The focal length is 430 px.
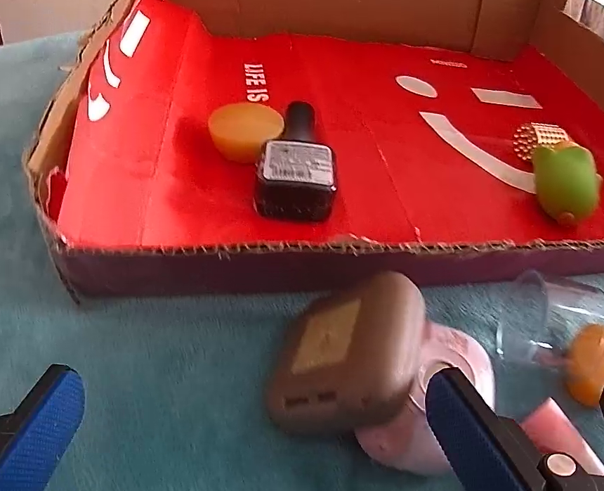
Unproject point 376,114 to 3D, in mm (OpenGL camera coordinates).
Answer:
(48, 81, -259)

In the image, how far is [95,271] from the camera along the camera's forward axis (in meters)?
0.133

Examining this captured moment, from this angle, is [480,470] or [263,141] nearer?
[480,470]

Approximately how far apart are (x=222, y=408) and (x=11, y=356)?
82 mm

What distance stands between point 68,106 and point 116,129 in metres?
0.046

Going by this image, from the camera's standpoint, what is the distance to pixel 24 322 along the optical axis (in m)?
0.141

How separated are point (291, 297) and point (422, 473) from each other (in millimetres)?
81

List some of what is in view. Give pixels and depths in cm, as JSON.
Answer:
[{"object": "taupe rounded case", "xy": [345, 356], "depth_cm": 11.6}, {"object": "orange puck", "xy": [244, 128], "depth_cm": 20.5}, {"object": "black nail polish bottle", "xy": [297, 174], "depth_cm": 18.0}]

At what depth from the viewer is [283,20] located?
32.4 cm

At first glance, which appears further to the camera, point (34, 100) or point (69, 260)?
point (34, 100)

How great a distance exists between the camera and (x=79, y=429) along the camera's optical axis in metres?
0.119

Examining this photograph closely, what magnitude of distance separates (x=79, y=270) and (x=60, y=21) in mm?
1403

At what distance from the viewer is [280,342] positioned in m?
0.153

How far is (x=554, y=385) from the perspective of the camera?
0.151m

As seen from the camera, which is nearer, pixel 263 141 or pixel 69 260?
pixel 69 260

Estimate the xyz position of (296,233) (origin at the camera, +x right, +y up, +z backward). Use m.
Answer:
(-0.002, 0.005, -0.186)

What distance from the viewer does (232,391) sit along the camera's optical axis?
13.8 cm

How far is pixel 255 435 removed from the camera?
0.421 feet
